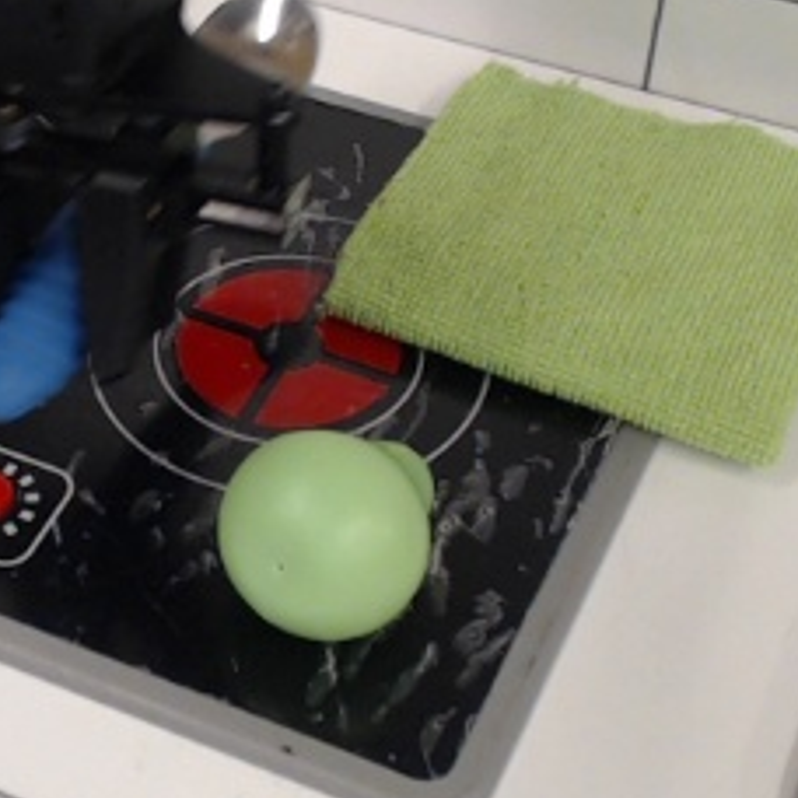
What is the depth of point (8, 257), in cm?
44.4
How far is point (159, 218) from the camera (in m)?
0.402
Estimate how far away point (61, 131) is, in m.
0.417
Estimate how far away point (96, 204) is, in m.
0.401
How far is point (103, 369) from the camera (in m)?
0.425
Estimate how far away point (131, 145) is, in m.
0.401
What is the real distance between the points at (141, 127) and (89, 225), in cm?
2.1
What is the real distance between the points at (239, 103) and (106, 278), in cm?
4.5
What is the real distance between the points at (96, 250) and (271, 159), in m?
0.039
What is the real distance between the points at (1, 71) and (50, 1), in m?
0.020
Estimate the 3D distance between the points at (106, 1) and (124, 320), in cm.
6.3
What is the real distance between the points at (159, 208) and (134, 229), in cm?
0.6
